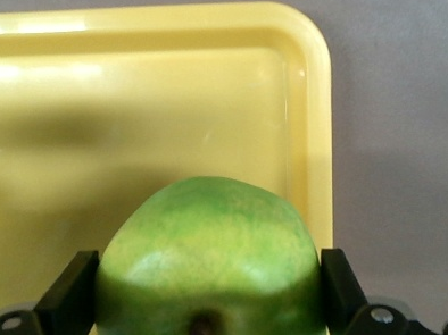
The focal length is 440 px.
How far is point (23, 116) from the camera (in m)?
0.287
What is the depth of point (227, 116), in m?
0.277
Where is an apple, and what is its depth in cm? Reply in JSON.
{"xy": [207, 279], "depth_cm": 12.6}
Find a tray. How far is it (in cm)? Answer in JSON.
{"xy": [27, 128], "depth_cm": 28.7}
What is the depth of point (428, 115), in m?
0.272
